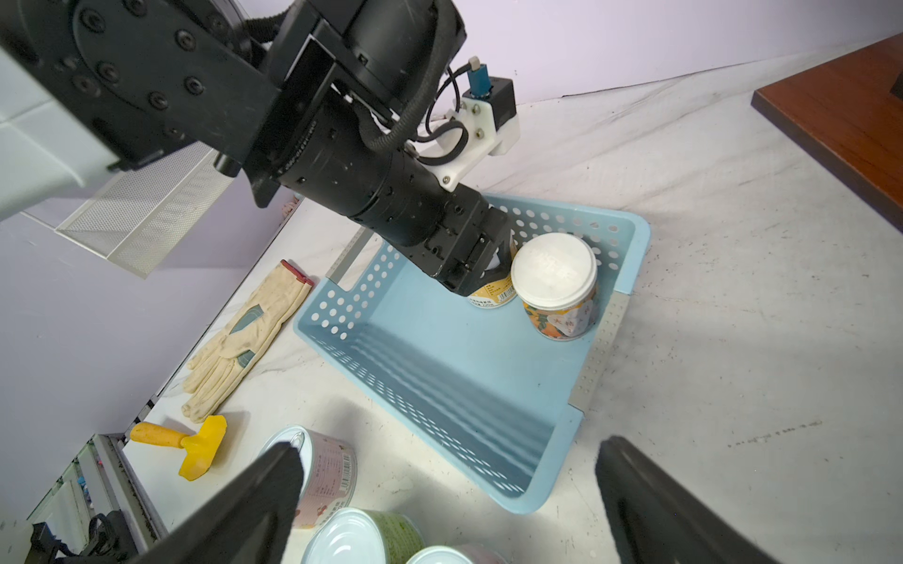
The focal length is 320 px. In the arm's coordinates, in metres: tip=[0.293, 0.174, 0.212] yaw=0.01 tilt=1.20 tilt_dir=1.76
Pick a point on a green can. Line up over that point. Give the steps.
Green can: at (361, 537)
Spot straight below the gripper: (532, 504)
Error right in the picture ~ -0.129 m
Error up in the picture ~ -0.012 m
Picture right, in the arm's axes = (cos(yaw), sin(yaw)) = (cos(0.01), sin(0.01)) = (1.000, 0.010)
Picture up, in the arm's axes = (-sin(yaw), cos(yaw)) = (-0.010, 1.000)
Move = error right * picture right + error up * picture up = -0.129 * (1.000, 0.010) + (-0.012) * (-0.010, 1.000) = (-0.129, -0.013) m
Target = tip + move = (0.293, 0.174) + (-0.129, -0.013) = (0.164, 0.161) m
Distance to move = sqrt((-0.129)**2 + (-0.013)**2) = 0.130 m
Lined up before moving (within 0.02 m)? 0.130 >= 0.02, so no
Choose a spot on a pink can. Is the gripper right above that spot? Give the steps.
Pink can: at (321, 473)
Spot straight below the gripper: (532, 504)
Error right in the picture ~ -0.190 m
Error up in the picture ~ 0.031 m
Picture right, in the arm's axes = (cos(yaw), sin(yaw)) = (cos(0.01), sin(0.01)) = (1.000, 0.010)
Picture up, in the arm's axes = (-sin(yaw), cos(yaw)) = (-0.010, 1.000)
Move = error right * picture right + error up * picture up = -0.190 * (1.000, 0.010) + 0.031 * (-0.010, 1.000) = (-0.190, 0.029) m
Target = tip + move = (0.293, 0.174) + (-0.190, 0.029) = (0.103, 0.203) m
Distance to move = sqrt((-0.190)**2 + 0.029**2) = 0.192 m
Lined up (within 0.02 m)? 0.192 >= 0.02, so no
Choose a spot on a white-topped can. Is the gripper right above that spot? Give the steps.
White-topped can: at (555, 274)
Spot straight below the gripper: (532, 504)
Error right in the picture ~ 0.041 m
Error up in the picture ~ 0.141 m
Picture right, in the arm's axes = (cos(yaw), sin(yaw)) = (cos(0.01), sin(0.01)) = (1.000, 0.010)
Picture up, in the arm's axes = (-sin(yaw), cos(yaw)) = (-0.010, 1.000)
Move = error right * picture right + error up * picture up = 0.041 * (1.000, 0.010) + 0.141 * (-0.010, 1.000) = (0.040, 0.141) m
Target = tip + move = (0.293, 0.174) + (0.040, 0.141) = (0.333, 0.315) m
Distance to move = sqrt(0.040**2 + 0.141**2) = 0.147 m
Lined up (within 0.02 m)? 0.147 >= 0.02, so no
